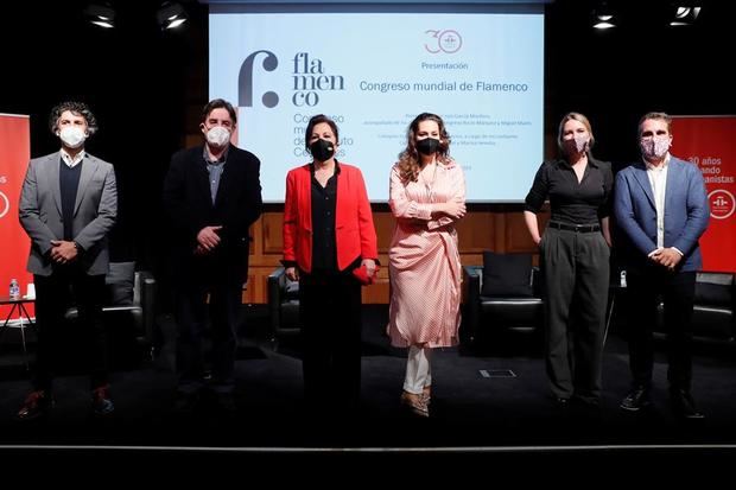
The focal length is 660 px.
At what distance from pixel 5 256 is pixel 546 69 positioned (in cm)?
528

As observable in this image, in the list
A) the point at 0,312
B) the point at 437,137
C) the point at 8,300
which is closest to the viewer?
the point at 437,137

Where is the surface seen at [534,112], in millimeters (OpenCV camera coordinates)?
(1568, -1250, 6230)

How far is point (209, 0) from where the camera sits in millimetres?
6219

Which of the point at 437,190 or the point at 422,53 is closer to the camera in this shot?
the point at 437,190

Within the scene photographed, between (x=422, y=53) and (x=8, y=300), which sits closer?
(x=8, y=300)

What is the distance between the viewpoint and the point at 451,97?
6207mm

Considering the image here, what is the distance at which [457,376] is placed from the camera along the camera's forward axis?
14.0ft

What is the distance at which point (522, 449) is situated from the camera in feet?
9.21

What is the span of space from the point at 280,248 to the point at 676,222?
4.21 meters

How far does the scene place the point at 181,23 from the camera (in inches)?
230

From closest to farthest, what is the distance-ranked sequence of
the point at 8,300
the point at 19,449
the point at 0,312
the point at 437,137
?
the point at 19,449 < the point at 437,137 < the point at 8,300 < the point at 0,312

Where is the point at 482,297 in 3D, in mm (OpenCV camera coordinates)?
(869, 396, 5027)

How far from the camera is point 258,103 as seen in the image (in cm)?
621

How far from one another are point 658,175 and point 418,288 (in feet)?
4.43

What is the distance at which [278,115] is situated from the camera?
6.22m

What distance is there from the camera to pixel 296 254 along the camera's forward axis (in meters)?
3.28

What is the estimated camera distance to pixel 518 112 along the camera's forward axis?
6.23 meters

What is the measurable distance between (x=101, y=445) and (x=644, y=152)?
9.58 ft

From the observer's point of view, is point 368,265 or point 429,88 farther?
point 429,88

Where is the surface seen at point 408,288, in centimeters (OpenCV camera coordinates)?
(21, 22, 336)

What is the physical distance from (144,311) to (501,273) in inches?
107

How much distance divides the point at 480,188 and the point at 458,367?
2274 millimetres
